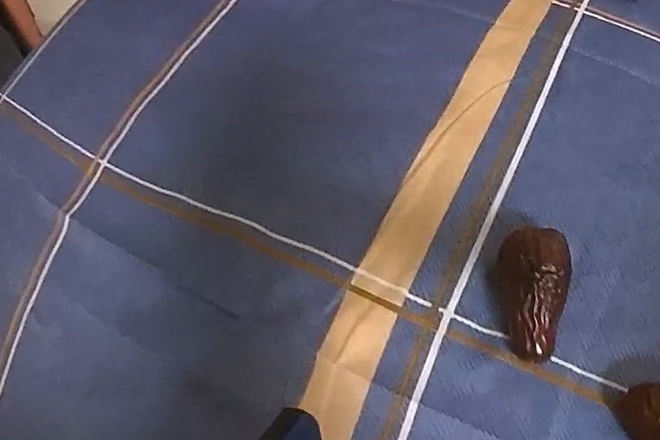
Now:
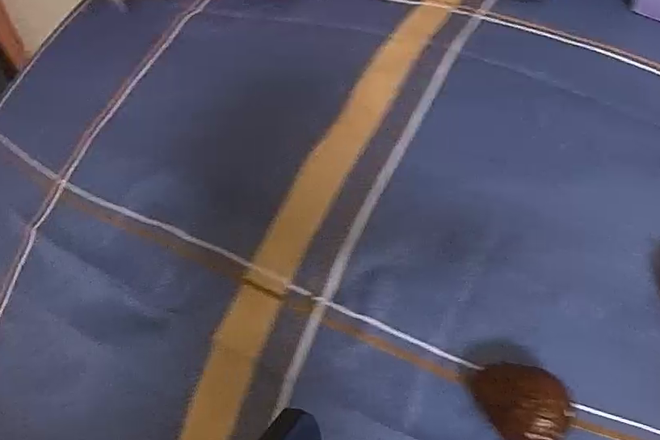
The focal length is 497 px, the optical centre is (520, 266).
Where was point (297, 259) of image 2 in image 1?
[415, 265]
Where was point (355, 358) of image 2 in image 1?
[488, 377]
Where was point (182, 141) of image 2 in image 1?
[257, 122]
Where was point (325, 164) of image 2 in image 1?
[437, 158]
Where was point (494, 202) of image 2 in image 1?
[624, 211]
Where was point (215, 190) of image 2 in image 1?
[304, 180]
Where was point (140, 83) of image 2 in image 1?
[196, 53]
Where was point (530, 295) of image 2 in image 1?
out of view
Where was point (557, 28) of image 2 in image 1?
out of view
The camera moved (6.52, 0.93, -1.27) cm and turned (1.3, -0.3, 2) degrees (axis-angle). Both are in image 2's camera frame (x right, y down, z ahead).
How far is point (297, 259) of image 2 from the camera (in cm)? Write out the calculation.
Match in image 1: (415, 265)
Lens distortion: too large to triangulate
Estimated depth ~ 22.9 cm
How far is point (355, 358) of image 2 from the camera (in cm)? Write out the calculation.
Match in image 1: (488, 377)
Lens distortion: too large to triangulate
Estimated depth ~ 21.4 cm
